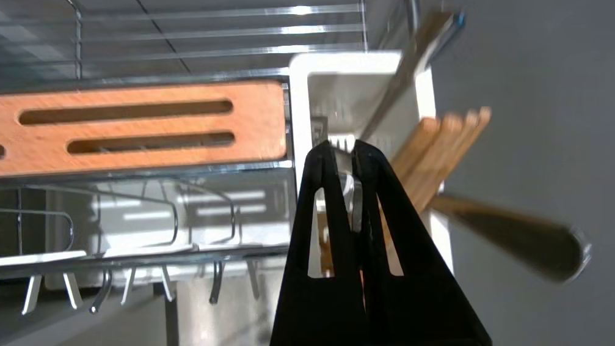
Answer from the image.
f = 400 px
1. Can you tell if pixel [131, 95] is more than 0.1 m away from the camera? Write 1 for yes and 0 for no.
1
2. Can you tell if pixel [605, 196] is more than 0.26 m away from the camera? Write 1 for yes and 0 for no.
0
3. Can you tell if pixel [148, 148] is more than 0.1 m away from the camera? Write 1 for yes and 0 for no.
1
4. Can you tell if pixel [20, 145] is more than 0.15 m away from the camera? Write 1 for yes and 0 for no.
1
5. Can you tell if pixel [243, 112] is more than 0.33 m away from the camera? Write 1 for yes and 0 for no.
0
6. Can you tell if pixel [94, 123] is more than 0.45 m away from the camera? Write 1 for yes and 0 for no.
0
